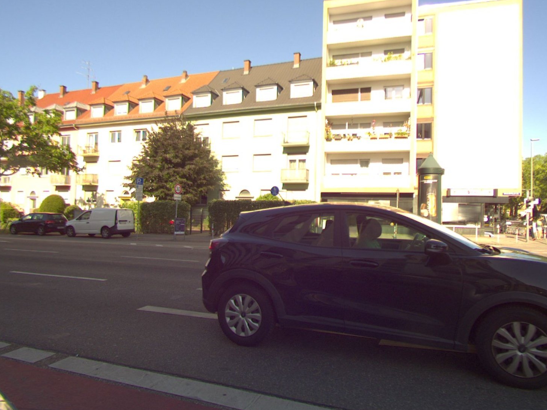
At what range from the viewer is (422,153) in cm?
2990

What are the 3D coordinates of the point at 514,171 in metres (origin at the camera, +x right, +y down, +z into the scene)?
(18.18, -2.47, 27.80)

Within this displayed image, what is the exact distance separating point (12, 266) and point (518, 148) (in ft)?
103

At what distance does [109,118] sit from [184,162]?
14.5 metres

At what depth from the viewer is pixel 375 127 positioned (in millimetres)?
29309

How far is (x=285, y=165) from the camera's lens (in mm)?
31297

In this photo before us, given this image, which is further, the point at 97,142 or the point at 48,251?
the point at 97,142

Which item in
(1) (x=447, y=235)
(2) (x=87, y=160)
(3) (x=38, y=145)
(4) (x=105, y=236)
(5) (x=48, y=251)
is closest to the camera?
(1) (x=447, y=235)

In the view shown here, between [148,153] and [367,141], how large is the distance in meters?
17.6

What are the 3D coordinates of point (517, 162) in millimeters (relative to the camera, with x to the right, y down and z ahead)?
(18403, -3090, 27798)

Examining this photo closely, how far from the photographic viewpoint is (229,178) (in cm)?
3328

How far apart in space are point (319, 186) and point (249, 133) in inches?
308

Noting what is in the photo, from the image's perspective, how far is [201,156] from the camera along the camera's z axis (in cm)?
3105

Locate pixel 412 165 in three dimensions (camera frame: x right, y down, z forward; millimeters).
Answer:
(10206, -2826, 27227)

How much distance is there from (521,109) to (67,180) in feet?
140

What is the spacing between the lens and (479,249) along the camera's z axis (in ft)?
10.9

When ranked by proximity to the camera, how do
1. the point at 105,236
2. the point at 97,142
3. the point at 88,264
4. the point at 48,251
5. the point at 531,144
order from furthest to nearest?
the point at 97,142 > the point at 531,144 > the point at 105,236 > the point at 48,251 > the point at 88,264

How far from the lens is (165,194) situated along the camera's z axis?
2945cm

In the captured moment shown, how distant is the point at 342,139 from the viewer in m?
28.7

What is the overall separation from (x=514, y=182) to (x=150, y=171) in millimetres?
27806

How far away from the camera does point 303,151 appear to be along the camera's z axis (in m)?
30.7

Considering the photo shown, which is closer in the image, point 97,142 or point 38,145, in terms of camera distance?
point 38,145

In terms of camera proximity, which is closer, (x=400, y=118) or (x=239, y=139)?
(x=400, y=118)
